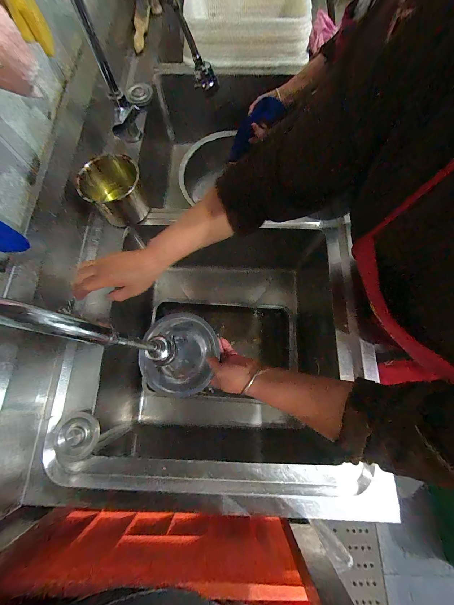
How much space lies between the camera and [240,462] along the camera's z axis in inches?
17.15

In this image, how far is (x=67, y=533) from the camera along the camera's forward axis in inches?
15.98

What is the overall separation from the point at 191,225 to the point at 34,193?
35.6 centimetres

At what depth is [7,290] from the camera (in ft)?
1.291

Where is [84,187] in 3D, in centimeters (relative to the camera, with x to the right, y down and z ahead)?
(-33.1, -26.7, 53.2)

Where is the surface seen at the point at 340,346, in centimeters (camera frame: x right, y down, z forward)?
(24.2, 9.3, 48.8)

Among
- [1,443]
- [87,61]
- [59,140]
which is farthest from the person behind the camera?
[87,61]

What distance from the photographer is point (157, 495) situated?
1.344 ft

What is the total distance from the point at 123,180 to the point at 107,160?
5.6cm

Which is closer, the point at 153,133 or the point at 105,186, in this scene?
the point at 105,186

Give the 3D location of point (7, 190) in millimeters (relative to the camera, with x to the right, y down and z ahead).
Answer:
(-399, -203, 415)

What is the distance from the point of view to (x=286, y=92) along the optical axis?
2.091ft

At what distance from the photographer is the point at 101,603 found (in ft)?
1.108

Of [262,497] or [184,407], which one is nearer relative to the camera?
[262,497]

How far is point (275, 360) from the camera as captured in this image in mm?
684

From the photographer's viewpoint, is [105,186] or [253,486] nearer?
[253,486]

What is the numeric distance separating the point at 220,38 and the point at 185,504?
121.1 cm

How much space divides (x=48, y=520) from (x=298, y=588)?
42.4 centimetres

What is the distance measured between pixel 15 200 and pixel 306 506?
0.770 m

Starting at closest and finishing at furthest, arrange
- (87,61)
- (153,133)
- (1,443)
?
(1,443) → (87,61) → (153,133)

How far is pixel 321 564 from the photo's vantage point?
320 mm

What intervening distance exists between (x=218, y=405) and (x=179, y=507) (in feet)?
0.986

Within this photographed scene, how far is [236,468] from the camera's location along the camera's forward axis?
431 millimetres
